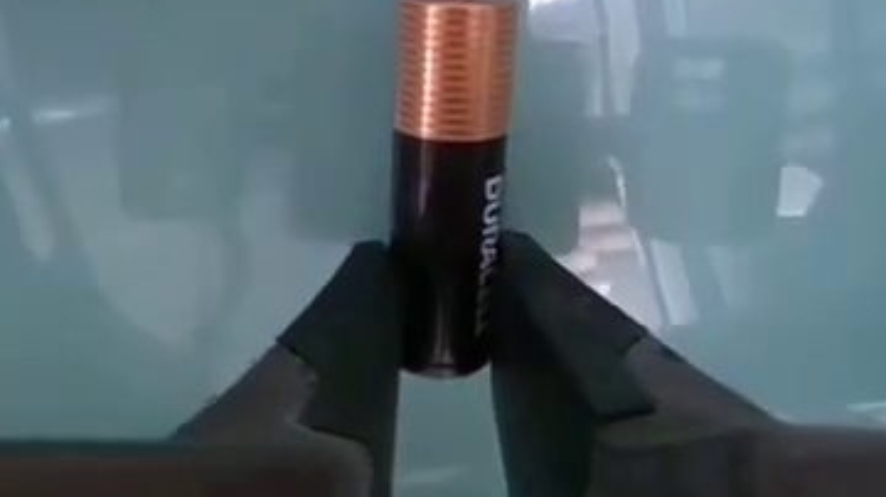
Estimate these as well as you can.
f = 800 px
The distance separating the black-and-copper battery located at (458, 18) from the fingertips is 0.039 m.
